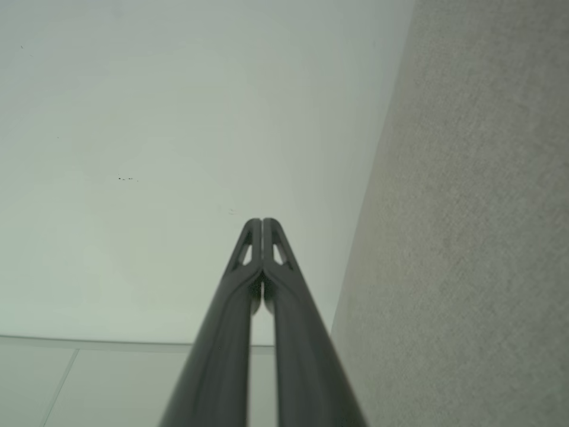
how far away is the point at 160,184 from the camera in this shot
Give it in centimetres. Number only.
57.8
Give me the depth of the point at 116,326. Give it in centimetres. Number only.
78.1
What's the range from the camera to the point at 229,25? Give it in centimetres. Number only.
46.5
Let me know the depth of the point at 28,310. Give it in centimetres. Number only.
72.0
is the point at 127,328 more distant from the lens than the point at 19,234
Yes
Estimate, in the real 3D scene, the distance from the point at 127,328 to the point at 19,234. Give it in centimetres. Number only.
37.2
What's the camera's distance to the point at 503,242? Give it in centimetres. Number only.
16.3
